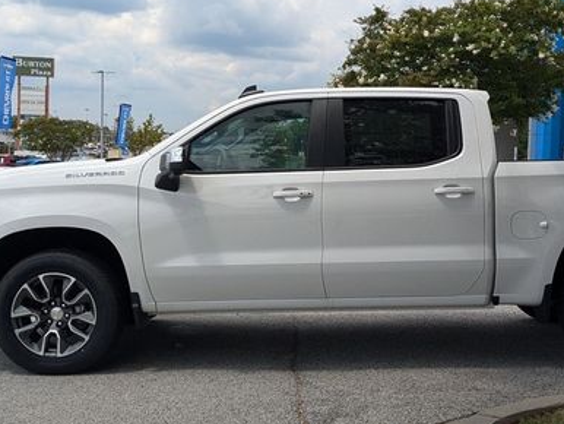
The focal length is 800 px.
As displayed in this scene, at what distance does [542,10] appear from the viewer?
23.7 meters

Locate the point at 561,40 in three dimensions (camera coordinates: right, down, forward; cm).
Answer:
(1001, -615, 2773)

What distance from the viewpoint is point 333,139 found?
583 cm

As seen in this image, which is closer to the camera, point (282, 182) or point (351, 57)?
point (282, 182)

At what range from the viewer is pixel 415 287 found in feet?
18.8

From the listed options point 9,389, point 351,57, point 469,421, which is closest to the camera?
point 469,421

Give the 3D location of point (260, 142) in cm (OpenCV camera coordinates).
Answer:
(-15, -51, 588)

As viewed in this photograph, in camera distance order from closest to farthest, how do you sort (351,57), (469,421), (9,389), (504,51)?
(469,421), (9,389), (504,51), (351,57)

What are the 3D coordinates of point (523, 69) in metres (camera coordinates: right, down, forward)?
(7.34, -4.32, 23.63)

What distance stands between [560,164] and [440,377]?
176cm

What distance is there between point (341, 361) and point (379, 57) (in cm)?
1948

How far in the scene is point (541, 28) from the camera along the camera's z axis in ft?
78.8

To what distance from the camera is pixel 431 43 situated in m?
23.5

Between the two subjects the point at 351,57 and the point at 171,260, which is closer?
the point at 171,260

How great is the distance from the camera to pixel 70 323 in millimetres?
5872

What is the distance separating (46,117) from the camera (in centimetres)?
7944

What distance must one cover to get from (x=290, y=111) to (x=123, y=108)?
63.2 meters

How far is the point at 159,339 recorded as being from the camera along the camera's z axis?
277 inches

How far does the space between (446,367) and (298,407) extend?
4.61 ft

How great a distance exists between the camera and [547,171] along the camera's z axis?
18.5 feet

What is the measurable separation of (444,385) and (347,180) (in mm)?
1581

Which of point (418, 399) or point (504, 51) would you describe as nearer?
point (418, 399)

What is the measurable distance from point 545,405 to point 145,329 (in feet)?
13.1
